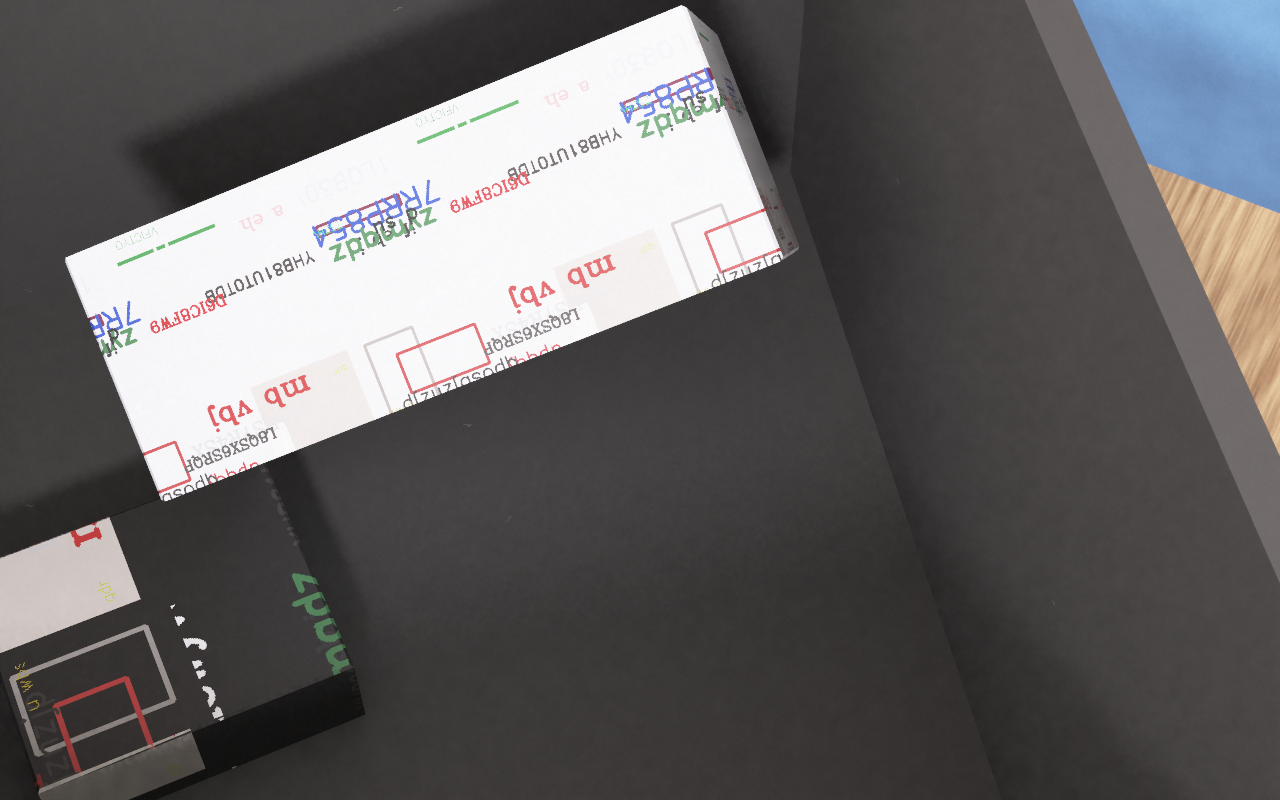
Find the depth of the box located at <434, 252>.
Estimated at 52.0 centimeters.
distance from the box located at <434, 252> to the surface at <700, 519>?
Around 14.8 centimeters, point to point.
Straight-line distance, the surface at <518, 354> to the surface at <5, 731>?
Best guess: 18.9 centimeters.
Which would the camera see as farther away: the surface at <518, 354> or the surface at <466, 635>?
The more distant is the surface at <466, 635>.
The surface at <5, 731> — depth?
That's 59.7 centimeters.
Tell me the distance between the surface at <111, 1> and the surface at <1127, 736>.
Roughly 31.9 centimeters in a straight line.
need distance the surface at <1268, 295> to the surface at <466, 635>
About 26.7 centimeters, straight-line.
The surface at <1127, 736> and the surface at <111, 1>: which is further from the camera?
The surface at <111, 1> is further.
